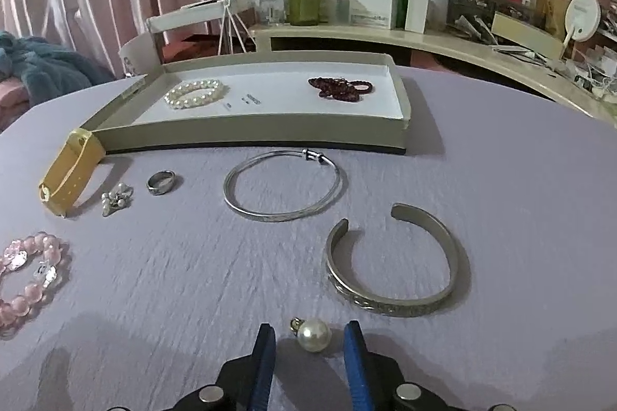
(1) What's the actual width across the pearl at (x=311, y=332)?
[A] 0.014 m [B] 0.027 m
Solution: [A]
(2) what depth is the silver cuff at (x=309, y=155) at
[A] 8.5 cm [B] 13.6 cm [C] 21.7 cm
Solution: [C]
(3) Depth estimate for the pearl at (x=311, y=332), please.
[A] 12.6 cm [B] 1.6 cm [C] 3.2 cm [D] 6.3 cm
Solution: [A]
